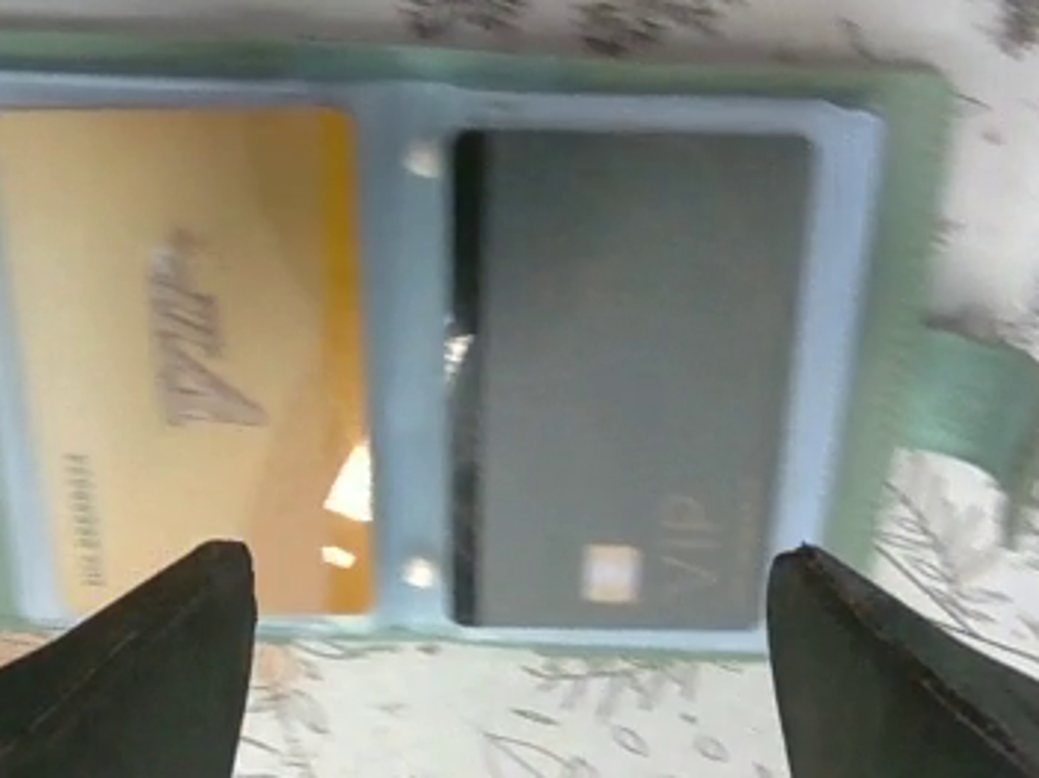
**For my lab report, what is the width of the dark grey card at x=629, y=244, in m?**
0.052 m

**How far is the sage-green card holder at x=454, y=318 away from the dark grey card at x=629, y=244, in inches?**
1.2 in

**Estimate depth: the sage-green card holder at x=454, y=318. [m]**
0.199 m

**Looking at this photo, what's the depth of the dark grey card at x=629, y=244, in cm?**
19.4 cm

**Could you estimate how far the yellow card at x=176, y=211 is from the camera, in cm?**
19.3 cm

